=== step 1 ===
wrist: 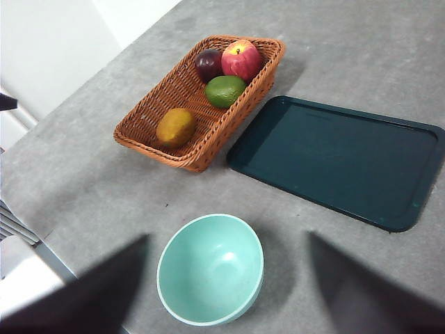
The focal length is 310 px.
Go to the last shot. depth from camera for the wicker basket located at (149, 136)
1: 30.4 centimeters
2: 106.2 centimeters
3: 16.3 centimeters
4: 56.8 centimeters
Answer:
4
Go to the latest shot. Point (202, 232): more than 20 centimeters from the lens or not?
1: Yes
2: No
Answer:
1
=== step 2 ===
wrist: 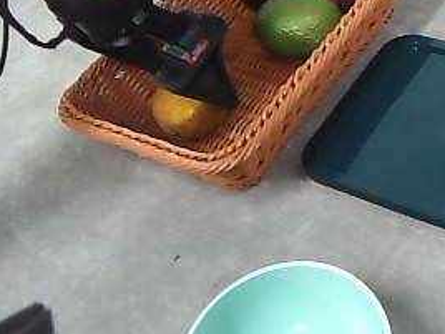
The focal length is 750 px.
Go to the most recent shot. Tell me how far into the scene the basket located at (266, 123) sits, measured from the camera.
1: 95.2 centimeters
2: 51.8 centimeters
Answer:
2
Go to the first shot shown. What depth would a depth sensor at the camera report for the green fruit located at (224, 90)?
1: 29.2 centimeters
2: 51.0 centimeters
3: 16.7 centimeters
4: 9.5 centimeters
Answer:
2
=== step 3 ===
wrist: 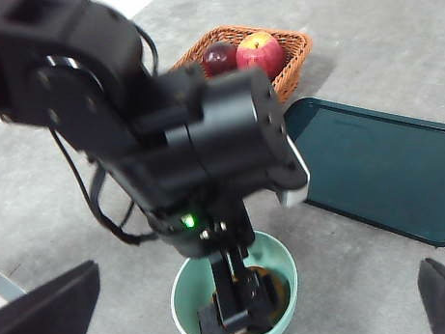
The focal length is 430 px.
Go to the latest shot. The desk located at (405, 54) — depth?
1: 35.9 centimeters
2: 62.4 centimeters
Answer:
2
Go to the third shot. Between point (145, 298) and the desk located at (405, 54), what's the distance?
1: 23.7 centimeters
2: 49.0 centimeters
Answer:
2
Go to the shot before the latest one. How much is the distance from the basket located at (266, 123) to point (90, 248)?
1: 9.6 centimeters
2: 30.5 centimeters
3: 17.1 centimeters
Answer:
3
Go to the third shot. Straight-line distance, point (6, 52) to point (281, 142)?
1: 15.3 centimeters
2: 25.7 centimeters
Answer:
1
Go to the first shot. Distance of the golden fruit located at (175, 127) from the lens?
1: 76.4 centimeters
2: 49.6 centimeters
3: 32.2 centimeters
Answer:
2
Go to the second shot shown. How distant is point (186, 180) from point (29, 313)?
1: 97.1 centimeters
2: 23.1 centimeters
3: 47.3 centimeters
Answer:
3
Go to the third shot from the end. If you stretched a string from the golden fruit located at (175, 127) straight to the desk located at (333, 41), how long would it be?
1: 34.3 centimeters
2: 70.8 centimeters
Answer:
1
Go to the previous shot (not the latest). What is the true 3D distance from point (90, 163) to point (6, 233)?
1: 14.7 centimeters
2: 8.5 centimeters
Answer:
2
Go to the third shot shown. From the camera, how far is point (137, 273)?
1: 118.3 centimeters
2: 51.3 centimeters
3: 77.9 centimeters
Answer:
2
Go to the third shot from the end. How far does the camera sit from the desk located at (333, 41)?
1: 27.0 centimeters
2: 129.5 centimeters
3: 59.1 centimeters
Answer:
3
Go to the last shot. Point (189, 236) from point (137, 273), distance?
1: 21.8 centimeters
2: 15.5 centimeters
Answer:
1
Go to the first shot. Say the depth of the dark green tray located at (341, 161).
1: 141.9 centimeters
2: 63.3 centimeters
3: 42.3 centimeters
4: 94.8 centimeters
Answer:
3
